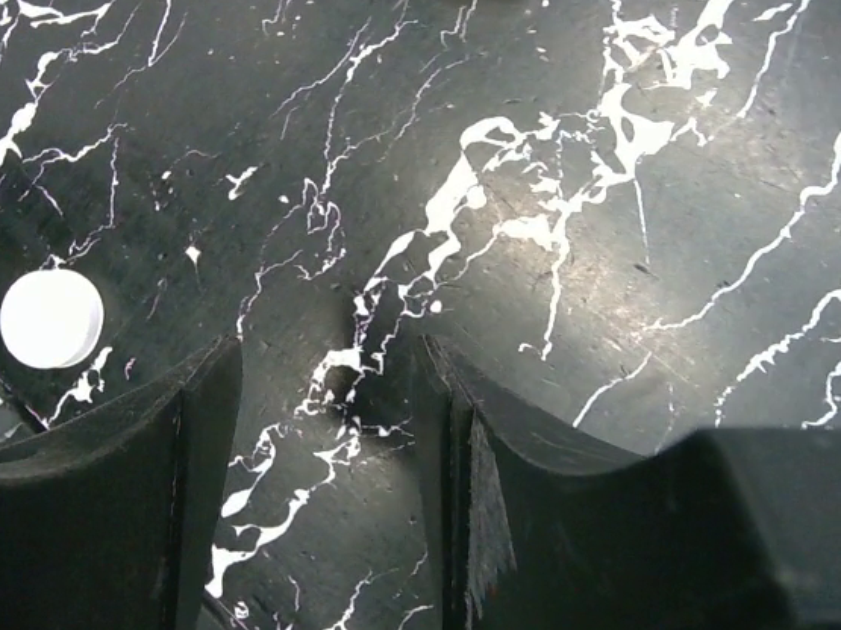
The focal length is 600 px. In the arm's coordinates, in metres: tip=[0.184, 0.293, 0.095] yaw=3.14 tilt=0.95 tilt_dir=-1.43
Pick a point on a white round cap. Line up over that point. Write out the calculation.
White round cap: at (50, 314)
Where the gripper would land: (371, 334)
Error right in the image ~ -0.128 m
Error up in the image ~ 0.007 m
Image right, in the arm's axes = (cos(yaw), sin(yaw)) = (cos(3.14), sin(3.14)) = (-1.000, 0.002)
Image up, in the arm's axes = (-sin(yaw), cos(yaw)) = (-0.002, -1.000)
Move = error right * image right + error up * image up = -0.128 * (-1.000, 0.002) + 0.007 * (-0.002, -1.000) = (0.128, -0.007) m
Goal = tip + move = (0.184, 0.293) + (0.128, -0.007) = (0.312, 0.286) m
Distance to move = sqrt(0.128**2 + (-0.007)**2) = 0.128 m
Lined up before the move (within 0.02 m)? 0.128 >= 0.02, so no
